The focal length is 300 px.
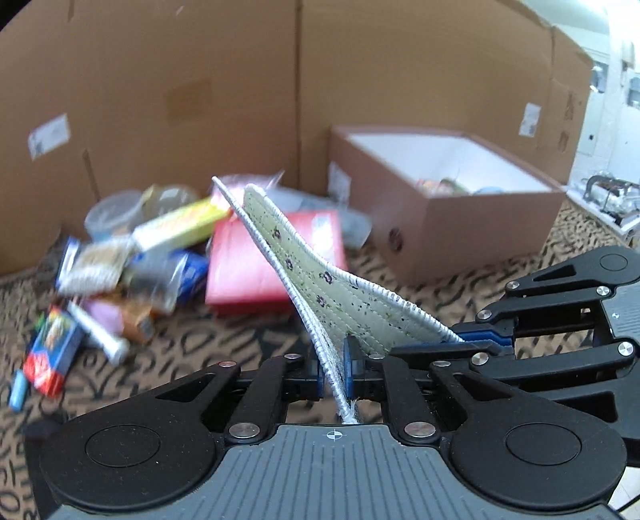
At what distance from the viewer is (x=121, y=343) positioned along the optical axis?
0.232 meters

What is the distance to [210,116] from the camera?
1.199ft

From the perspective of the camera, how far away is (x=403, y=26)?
0.363 meters

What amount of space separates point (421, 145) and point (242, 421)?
568 mm

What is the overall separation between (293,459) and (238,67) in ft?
1.480

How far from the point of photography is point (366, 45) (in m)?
0.372

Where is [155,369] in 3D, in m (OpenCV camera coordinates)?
(-0.169, 0.094, 0.238)

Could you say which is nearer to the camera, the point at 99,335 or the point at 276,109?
the point at 99,335

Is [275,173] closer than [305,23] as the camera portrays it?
No

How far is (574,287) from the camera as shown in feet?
0.363

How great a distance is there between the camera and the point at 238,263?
292mm

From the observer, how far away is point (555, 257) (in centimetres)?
41.4

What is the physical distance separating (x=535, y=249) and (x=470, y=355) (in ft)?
1.370

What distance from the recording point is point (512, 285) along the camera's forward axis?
0.444ft

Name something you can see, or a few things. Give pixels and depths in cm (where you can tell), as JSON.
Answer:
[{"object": "cardboard wall", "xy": [160, 100], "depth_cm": 31.7}, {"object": "insole", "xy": [321, 276]}, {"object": "patterned mat", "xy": [248, 340], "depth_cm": 27.9}]

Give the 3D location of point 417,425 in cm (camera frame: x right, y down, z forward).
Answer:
(2.0, 3.5, 6.0)

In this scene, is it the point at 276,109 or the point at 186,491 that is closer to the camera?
the point at 186,491

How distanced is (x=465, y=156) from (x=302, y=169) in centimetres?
34.6
